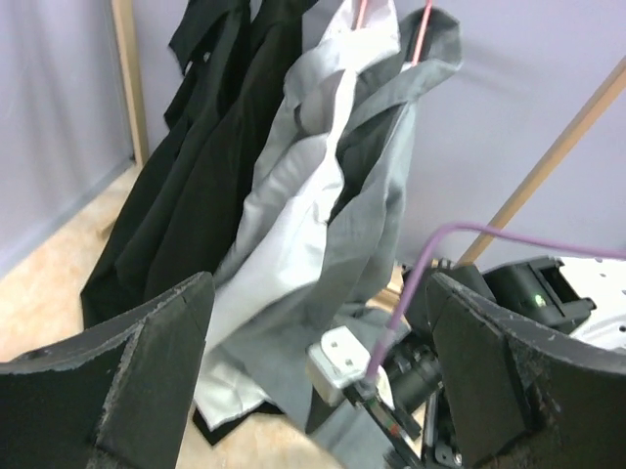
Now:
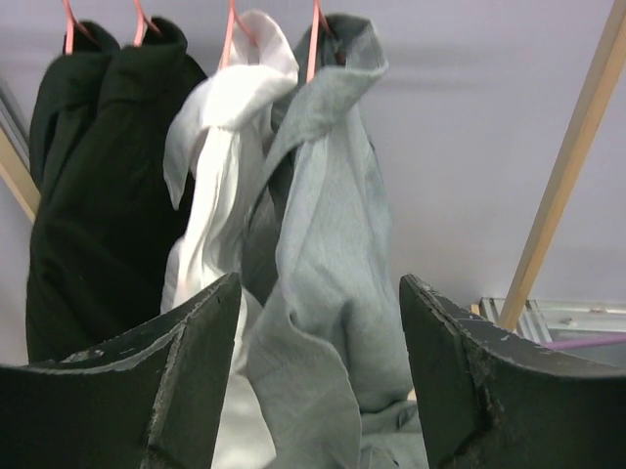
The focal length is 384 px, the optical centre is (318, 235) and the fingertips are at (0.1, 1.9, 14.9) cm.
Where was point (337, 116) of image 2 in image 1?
[426, 90]
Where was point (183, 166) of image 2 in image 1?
[311, 87]
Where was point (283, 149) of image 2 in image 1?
[391, 102]
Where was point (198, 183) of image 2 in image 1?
[333, 106]
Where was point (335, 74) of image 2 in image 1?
[438, 65]
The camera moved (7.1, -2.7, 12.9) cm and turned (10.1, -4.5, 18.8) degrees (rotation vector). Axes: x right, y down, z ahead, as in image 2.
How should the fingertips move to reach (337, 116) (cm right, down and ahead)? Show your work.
Same point in image 1: (426, 90)
Lens distortion: small
Corrected for the turn = (426, 90) rotated by (-10.1, 4.5, -18.8) degrees = (411, 130)
Disparity in x = 411 − 337 = 74 px
Pixels from centre = 411 − 318 = 93 px
Depth = (focal length × move right − pixels from centre × move ahead) ÷ disparity = (384 × 7.1 − 93 × 12.9) ÷ 74 = (2726.4 − 1199.7) ÷ 74 = 1526.7 ÷ 74 = 20.6 cm
Right of the camera = (x − centre x) × depth ÷ focal length = (337 − 318) × 20.6 ÷ 384 = 1.0 cm
Down from the camera = (y − centre y) × depth ÷ focal length = (116 − 235) × 20.6 ÷ 384 = -6.4 cm
From the fingertips = (right, down, depth) − fingertips = (1.0, -6.4, 20.6) − (0.1, 1.9, 14.9) = (0.9, -8.3, 5.7) cm
Between the fingers? no
